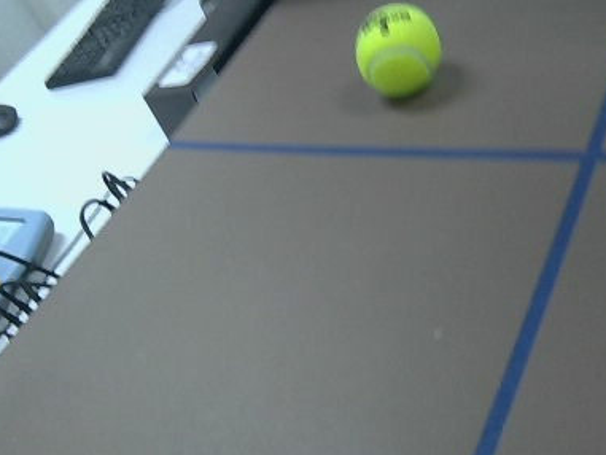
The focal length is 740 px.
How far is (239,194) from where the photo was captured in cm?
62.8

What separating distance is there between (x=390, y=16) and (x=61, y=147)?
0.603 meters

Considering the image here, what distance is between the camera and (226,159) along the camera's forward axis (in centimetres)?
67.4

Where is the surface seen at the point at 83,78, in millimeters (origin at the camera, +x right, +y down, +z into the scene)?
(-349, -236, 1176)

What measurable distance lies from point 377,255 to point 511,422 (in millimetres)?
163

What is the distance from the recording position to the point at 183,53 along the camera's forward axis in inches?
38.11

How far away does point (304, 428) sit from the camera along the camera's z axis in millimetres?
431

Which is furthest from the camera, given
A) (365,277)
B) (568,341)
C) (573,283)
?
(365,277)

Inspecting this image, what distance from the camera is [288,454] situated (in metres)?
0.421

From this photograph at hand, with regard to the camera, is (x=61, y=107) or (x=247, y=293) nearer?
(x=247, y=293)

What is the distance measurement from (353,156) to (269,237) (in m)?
0.101

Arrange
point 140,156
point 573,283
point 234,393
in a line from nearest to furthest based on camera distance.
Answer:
point 573,283
point 234,393
point 140,156

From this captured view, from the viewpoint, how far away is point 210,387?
1.573ft

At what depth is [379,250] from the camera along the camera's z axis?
517mm

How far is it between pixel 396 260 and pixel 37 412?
0.279 metres

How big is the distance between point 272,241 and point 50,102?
2.461 feet

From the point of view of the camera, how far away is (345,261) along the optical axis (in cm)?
52.1

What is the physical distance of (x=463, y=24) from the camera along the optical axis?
69.2 centimetres

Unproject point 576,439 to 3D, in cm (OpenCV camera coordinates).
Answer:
(13.6, 10.6, 36.8)

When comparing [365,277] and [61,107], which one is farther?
[61,107]

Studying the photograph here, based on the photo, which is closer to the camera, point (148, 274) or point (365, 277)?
point (365, 277)

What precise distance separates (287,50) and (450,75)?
20.9cm

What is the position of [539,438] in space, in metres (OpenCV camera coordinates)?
(0.120, 0.107, 0.375)
